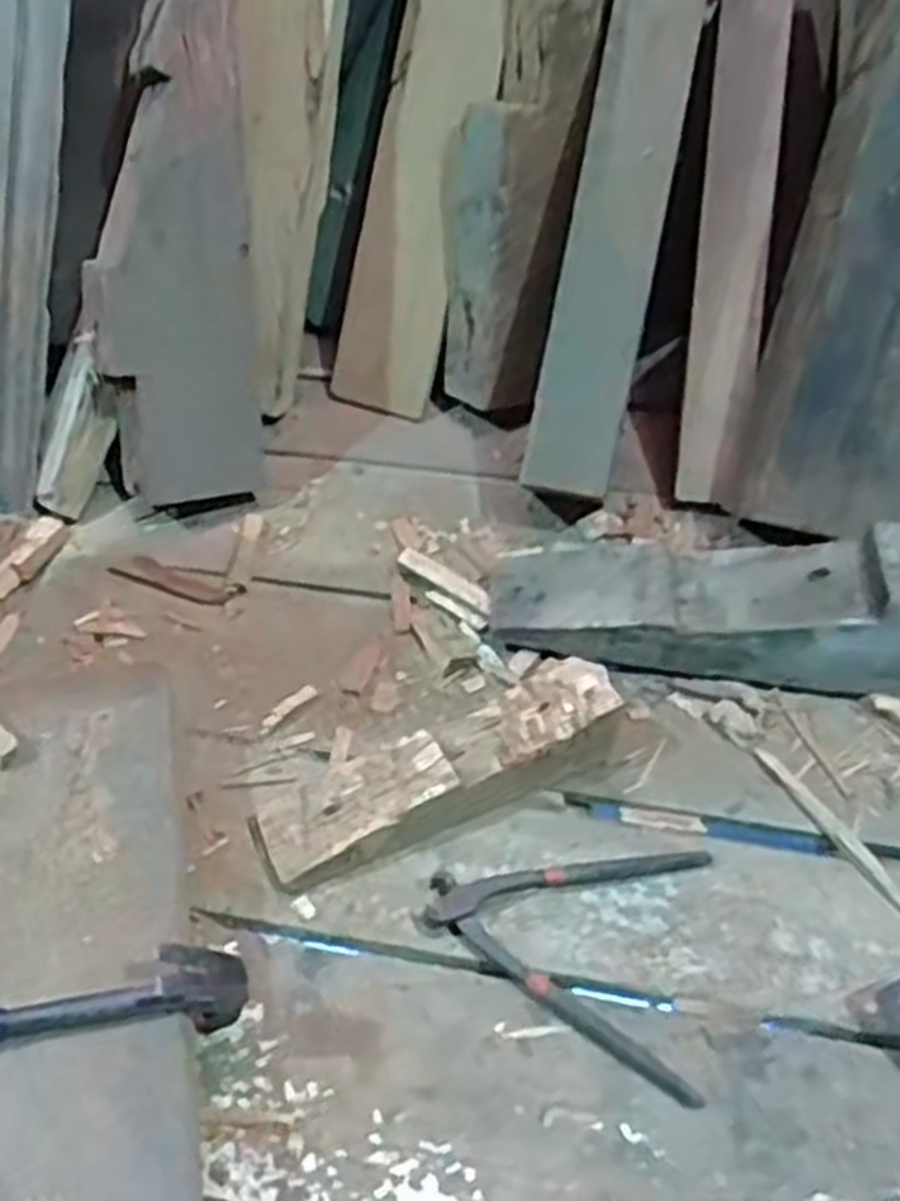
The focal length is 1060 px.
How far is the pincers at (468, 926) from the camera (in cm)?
74.5
